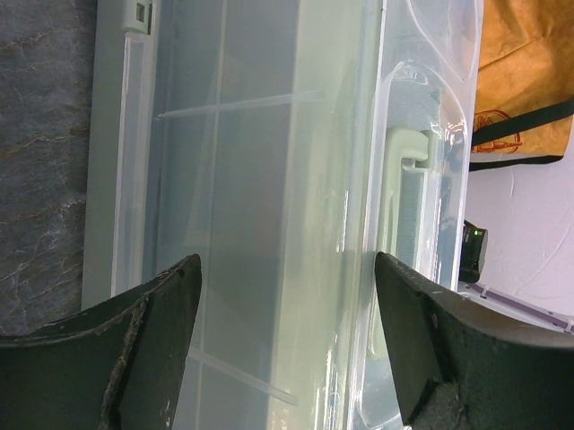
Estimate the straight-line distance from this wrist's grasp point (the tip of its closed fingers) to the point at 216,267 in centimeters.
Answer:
3.3

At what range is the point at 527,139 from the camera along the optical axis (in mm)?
687

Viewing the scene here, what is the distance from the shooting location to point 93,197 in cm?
24.0

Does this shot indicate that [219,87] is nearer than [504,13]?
Yes

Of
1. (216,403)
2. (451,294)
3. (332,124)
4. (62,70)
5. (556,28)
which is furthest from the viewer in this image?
(556,28)

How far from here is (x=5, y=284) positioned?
0.726 feet

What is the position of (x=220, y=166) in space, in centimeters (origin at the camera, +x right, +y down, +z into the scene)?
(-3.3, -2.3, 15.9)

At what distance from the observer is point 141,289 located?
10.3cm

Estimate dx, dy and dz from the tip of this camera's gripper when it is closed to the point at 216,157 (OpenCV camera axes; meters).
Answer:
(-0.033, -0.047, 0.013)

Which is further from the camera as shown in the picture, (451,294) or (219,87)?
(219,87)

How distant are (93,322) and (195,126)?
11.8 cm

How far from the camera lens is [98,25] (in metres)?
0.241

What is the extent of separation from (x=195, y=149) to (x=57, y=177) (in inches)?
5.16

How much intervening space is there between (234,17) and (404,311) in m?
0.141

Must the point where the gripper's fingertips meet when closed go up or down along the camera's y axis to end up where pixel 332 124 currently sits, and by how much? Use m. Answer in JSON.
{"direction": "up", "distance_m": 0.053}

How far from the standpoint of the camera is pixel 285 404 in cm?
13.4

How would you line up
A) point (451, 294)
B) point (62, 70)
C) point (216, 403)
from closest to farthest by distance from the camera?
1. point (451, 294)
2. point (216, 403)
3. point (62, 70)

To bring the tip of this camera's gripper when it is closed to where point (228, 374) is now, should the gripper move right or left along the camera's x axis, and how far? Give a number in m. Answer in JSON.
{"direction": "left", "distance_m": 0.026}

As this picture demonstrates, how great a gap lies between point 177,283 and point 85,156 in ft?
0.610

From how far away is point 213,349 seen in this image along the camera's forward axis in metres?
0.157

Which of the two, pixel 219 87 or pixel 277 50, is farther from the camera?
pixel 219 87

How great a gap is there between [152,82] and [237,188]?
0.341ft

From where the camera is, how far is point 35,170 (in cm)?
22.8

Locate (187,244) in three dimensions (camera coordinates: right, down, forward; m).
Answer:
(-0.052, 0.014, 0.175)

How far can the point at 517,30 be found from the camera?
0.569 metres

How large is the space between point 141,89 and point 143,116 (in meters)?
0.016

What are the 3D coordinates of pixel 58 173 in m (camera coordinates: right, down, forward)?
(-0.160, -0.029, 0.239)
